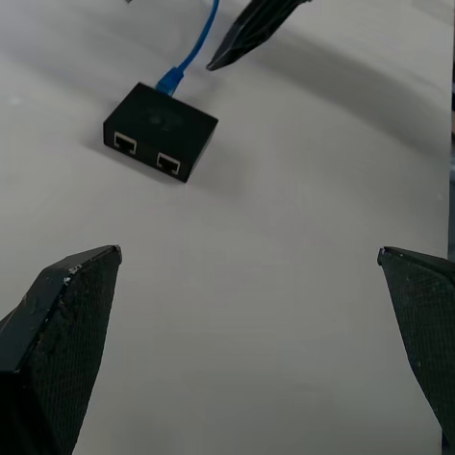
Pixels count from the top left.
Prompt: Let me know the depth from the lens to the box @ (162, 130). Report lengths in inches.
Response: 7.9 inches

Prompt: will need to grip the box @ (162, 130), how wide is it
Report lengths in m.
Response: 0.051 meters

